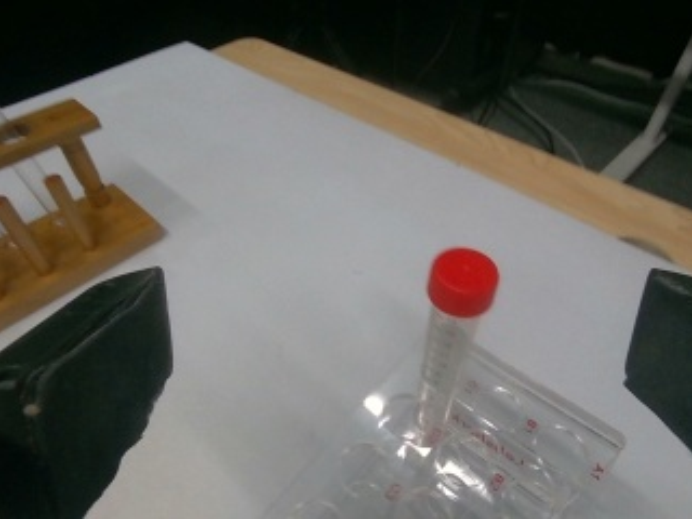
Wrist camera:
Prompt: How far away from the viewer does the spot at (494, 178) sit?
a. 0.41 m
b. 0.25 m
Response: a

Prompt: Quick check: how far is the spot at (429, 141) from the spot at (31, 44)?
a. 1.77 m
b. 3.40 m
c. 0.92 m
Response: c

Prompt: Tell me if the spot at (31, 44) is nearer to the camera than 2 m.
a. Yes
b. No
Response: a

